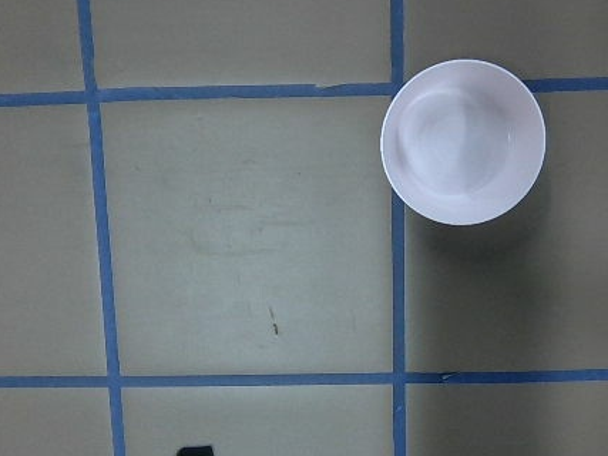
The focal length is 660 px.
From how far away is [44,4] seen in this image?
0.521 metres

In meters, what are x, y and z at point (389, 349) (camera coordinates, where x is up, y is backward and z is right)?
(-0.100, -0.541, 0.070)

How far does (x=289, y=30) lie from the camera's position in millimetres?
506

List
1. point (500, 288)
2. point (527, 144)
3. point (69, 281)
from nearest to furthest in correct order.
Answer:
1. point (527, 144)
2. point (500, 288)
3. point (69, 281)

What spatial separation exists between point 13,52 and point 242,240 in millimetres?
228

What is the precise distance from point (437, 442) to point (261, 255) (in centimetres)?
21.6

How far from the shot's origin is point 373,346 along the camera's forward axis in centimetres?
54.2

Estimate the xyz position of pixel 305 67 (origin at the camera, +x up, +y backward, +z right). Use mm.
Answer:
(123, -509, 1)

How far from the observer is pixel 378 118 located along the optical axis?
510 mm

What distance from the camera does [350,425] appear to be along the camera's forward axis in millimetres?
555

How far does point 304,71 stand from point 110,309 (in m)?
0.250

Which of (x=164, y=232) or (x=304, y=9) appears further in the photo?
(x=164, y=232)

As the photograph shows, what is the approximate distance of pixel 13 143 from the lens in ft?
1.778

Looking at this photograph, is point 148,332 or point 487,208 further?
point 148,332

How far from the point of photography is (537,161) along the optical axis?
18.19 inches

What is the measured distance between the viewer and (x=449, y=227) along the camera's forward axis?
51.9cm

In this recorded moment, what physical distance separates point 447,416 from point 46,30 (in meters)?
0.444

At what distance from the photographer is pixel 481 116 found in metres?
0.497

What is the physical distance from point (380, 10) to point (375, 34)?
0.060 feet

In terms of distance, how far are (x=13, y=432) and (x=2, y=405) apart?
0.025 metres

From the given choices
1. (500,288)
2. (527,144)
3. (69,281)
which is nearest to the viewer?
(527,144)

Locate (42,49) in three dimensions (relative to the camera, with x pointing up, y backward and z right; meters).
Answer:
(0.138, -0.527, -0.201)

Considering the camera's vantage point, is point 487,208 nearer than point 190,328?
Yes
